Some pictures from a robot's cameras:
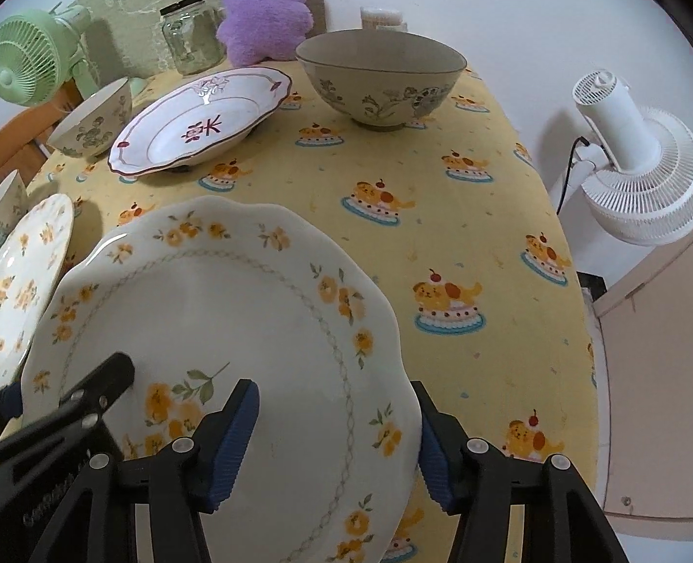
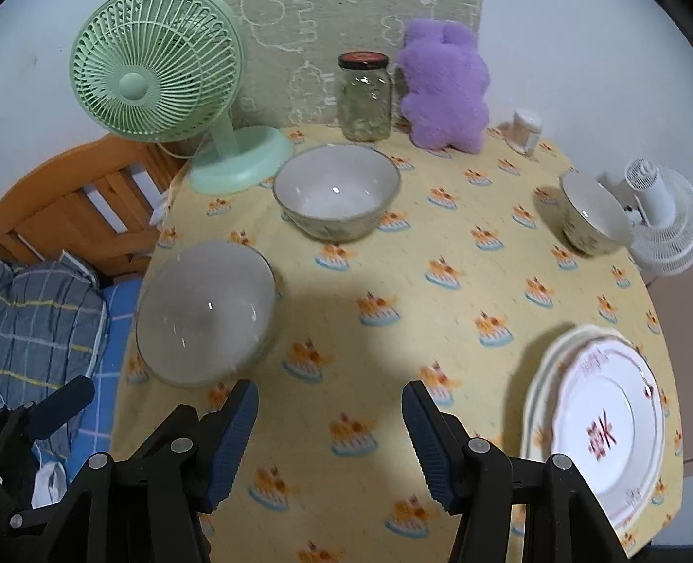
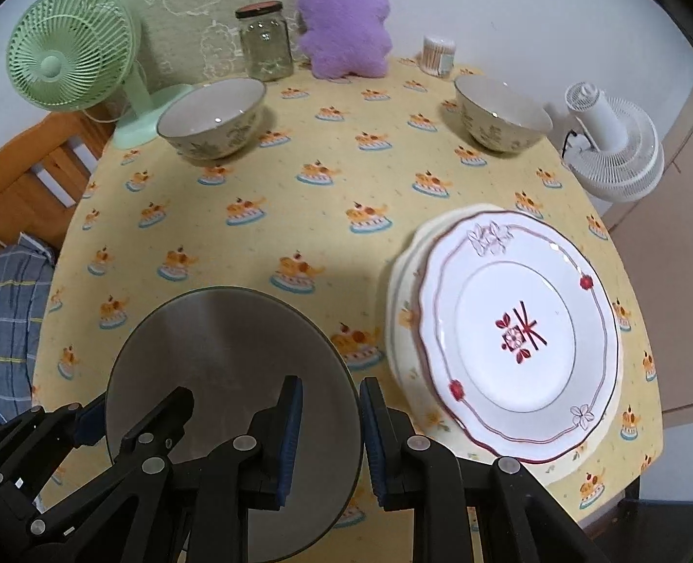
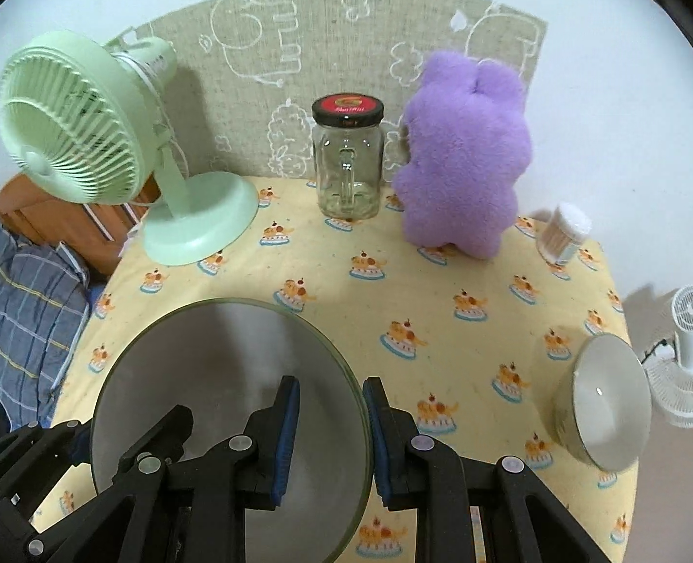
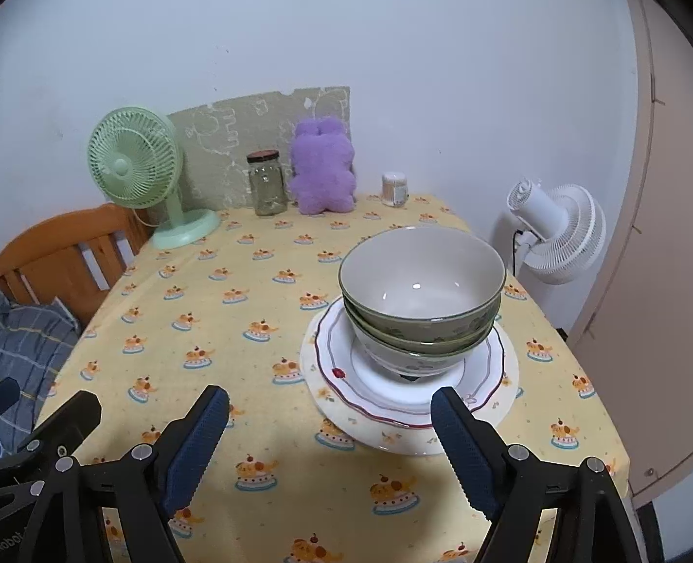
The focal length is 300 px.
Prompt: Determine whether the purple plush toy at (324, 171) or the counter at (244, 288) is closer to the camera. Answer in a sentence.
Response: Of the purple plush toy at (324, 171) and the counter at (244, 288), nearest the camera position is the counter.

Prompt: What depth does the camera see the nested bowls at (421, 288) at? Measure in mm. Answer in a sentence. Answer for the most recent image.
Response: The distance from the camera to the nested bowls at (421, 288) is 256mm.

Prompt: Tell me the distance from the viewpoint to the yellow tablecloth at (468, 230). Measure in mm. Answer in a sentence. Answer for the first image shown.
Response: The estimated depth of the yellow tablecloth at (468, 230) from the camera is 171mm.

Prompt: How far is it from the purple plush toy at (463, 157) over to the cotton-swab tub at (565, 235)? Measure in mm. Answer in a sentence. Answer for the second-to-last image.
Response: distance from the purple plush toy at (463, 157) to the cotton-swab tub at (565, 235) is roughly 169mm

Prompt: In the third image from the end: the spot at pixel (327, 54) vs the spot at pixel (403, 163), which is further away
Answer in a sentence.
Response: Comparing the spot at pixel (327, 54) with the spot at pixel (403, 163), the object at greater depth is the spot at pixel (327, 54).

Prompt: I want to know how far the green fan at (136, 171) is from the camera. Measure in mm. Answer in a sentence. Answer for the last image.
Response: Measured from the camera, the green fan at (136, 171) is 414mm away.

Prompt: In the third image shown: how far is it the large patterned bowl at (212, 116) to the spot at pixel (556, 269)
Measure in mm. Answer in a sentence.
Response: The distance of the large patterned bowl at (212, 116) from the spot at pixel (556, 269) is about 393mm.

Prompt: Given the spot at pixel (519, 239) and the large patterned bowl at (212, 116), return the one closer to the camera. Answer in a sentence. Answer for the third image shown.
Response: In the depth comparison of the spot at pixel (519, 239) and the large patterned bowl at (212, 116), the closer one is the spot at pixel (519, 239).

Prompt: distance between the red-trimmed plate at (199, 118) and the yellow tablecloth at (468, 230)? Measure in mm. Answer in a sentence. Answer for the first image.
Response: The real-world distance between the red-trimmed plate at (199, 118) and the yellow tablecloth at (468, 230) is approximately 267mm.

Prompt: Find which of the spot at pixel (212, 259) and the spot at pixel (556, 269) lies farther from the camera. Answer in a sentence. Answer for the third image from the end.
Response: Of the spot at pixel (212, 259) and the spot at pixel (556, 269), the camera is farther from the spot at pixel (212, 259).

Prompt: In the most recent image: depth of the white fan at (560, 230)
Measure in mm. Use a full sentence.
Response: The distance between the camera and the white fan at (560, 230) comes out to 607mm.

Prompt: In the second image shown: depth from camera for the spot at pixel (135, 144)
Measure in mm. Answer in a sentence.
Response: The distance between the lens and the spot at pixel (135, 144) is 414mm.

